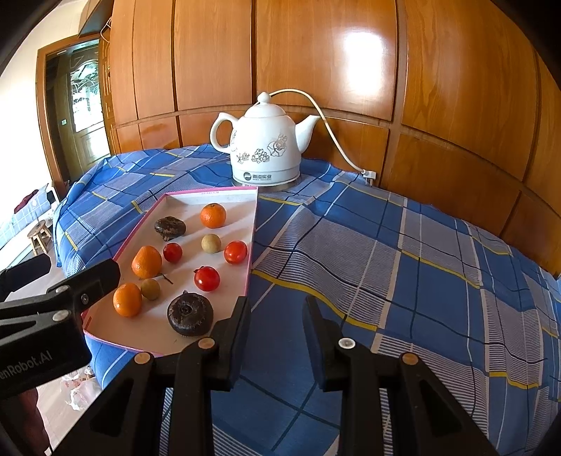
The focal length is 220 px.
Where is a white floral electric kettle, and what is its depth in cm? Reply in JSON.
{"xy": [265, 148], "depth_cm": 36.6}
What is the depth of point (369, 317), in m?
0.21
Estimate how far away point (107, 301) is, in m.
0.20
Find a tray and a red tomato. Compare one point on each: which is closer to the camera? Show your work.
Tray: pixel (149, 331), depth ~ 18.5 cm
Red tomato: pixel (236, 250), depth ~ 25.4 cm
Depths: 18.5 < 25.4
Closer to the camera: tray
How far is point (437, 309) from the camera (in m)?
0.21
